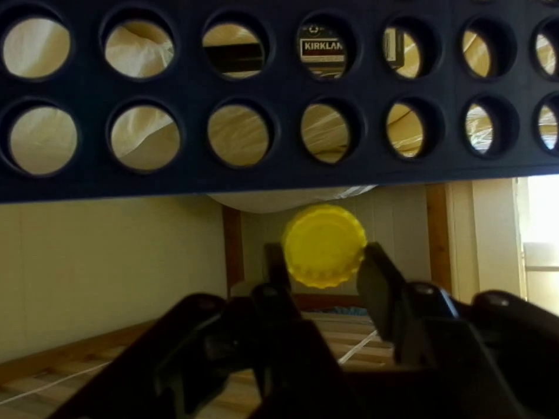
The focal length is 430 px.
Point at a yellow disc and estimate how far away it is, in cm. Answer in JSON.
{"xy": [324, 242], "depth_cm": 16.3}
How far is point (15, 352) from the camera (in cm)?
132.7
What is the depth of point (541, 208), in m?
1.462
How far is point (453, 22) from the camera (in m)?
0.167
